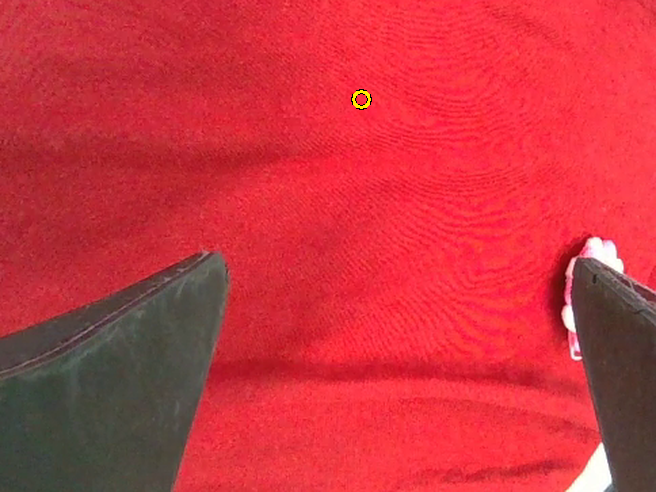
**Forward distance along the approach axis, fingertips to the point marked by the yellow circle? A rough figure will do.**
around 0.10 m

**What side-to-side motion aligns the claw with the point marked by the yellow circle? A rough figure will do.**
left by 0.02 m

